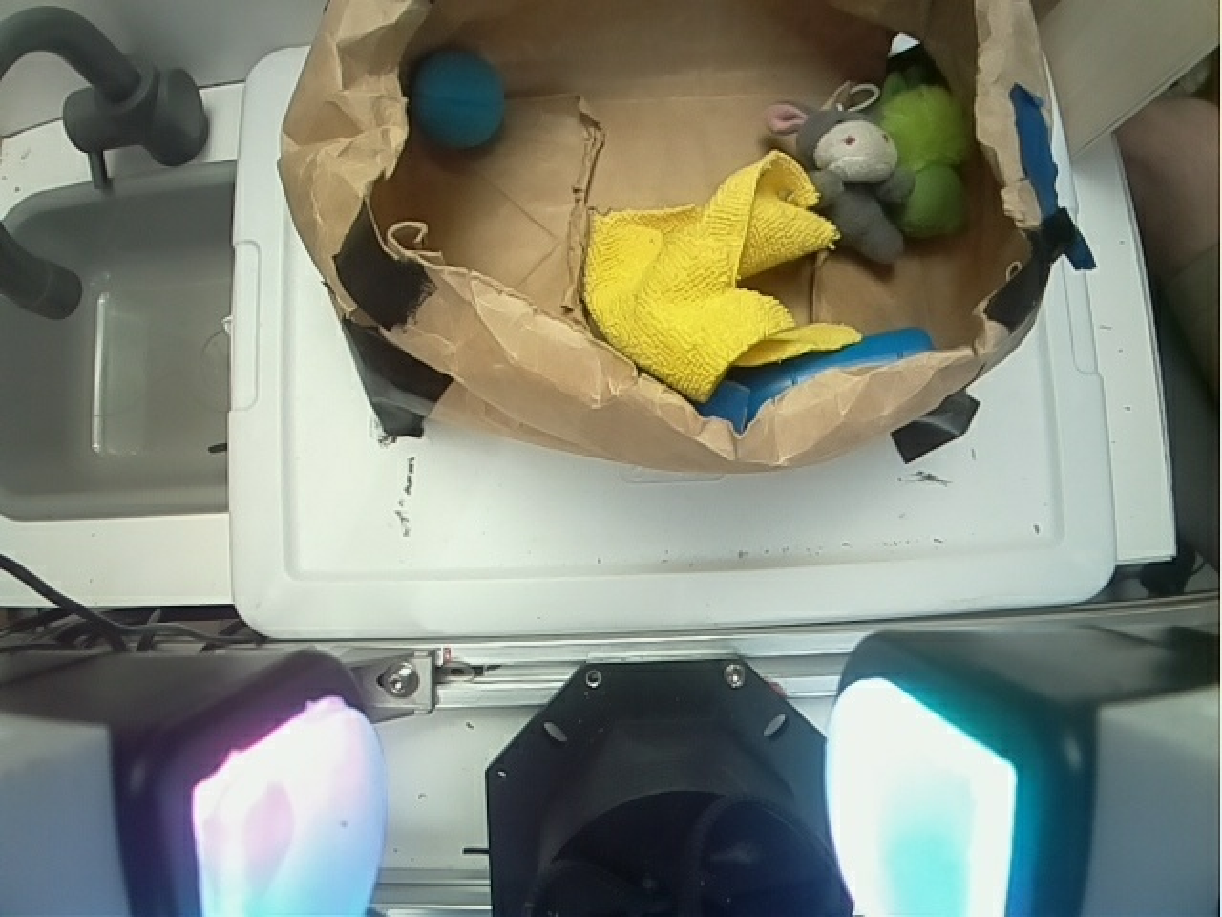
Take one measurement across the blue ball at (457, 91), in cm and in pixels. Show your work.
Real span ~ 4.3 cm
Opposite edges: (457, 48), (457, 149)
Span in pixels = 149 - 48 = 101 px
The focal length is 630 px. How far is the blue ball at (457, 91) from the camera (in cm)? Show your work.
Distance from the camera = focal length * real span / span in pixels = 630 * 4.3 / 101 = 26.8 cm
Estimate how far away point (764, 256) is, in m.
0.241
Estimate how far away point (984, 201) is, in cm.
24.8
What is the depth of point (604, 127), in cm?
29.1
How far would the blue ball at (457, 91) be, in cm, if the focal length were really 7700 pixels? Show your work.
Distance from the camera = focal length * real span / span in pixels = 7700 * 4.3 / 101 = 327.8 cm
